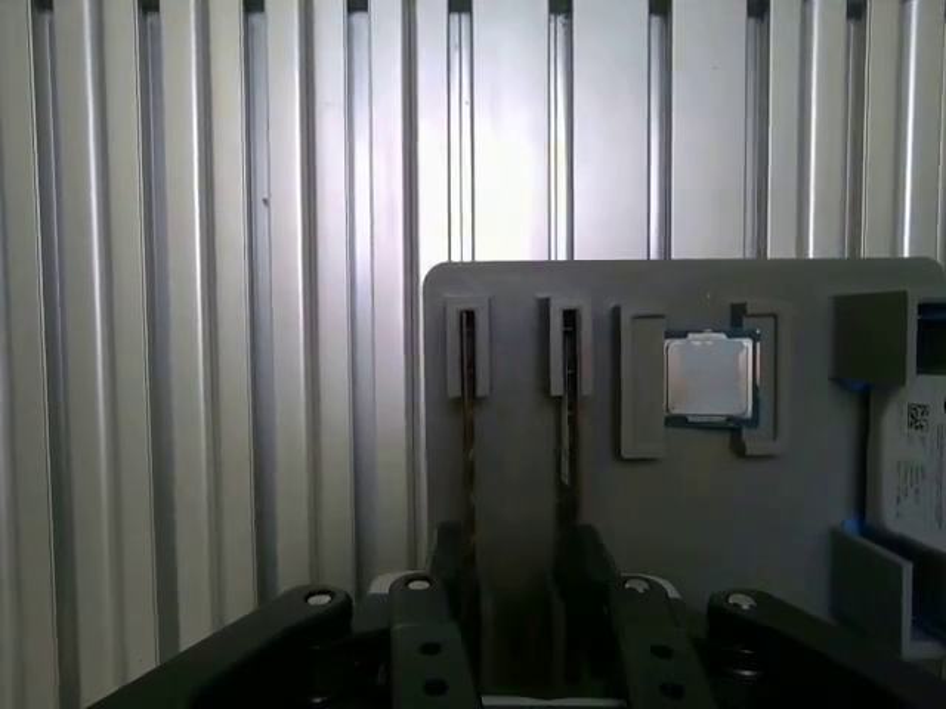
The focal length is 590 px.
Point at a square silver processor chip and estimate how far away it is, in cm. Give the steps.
Location: (711, 365)
Edges: (710, 331), (710, 424)
Span in the image = 424 − 331 = 93 px
Actual span ≈ 3.5 cm
Depth = focal length × actual span ÷ span in the image = 590 × 3.5 ÷ 93 = 22.2 cm
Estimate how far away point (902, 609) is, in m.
0.193
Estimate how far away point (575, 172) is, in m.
0.227
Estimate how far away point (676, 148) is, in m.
0.228
